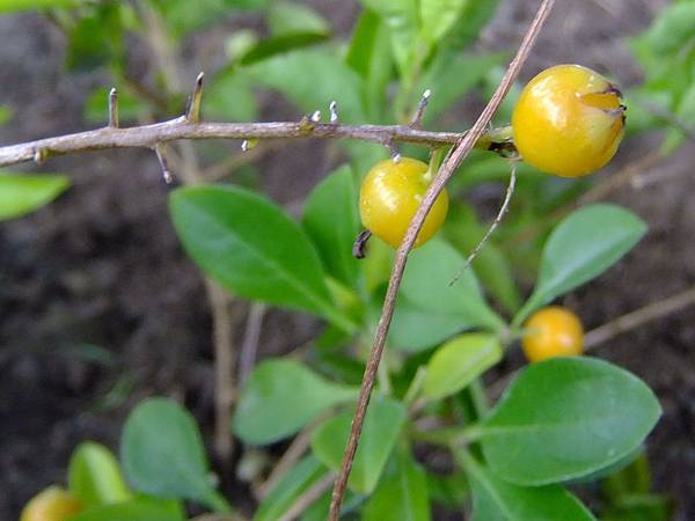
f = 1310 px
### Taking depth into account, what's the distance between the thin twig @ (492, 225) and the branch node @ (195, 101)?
I get 28mm.

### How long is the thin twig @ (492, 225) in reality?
It comes to about 12mm.

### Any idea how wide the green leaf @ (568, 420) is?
Maybe 13mm.

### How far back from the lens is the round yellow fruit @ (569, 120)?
Roughly 103mm.

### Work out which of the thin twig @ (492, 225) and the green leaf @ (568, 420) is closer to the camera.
The thin twig, I think.

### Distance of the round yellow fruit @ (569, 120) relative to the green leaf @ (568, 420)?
Roughly 45mm in a straight line.

